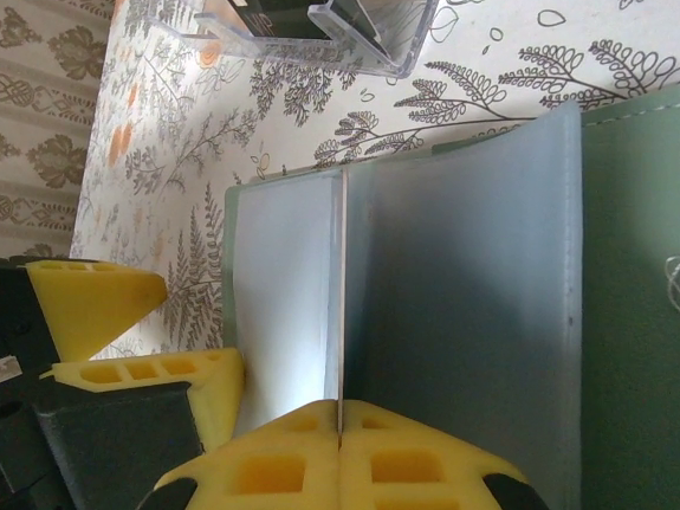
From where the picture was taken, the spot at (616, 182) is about 8.3 cm away.
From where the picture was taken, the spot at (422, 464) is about 7.2 cm away.
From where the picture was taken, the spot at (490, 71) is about 10.8 cm away.
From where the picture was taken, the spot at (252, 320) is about 16.9 cm away.
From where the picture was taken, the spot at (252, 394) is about 16.2 cm away.
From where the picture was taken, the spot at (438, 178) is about 11.2 cm away.
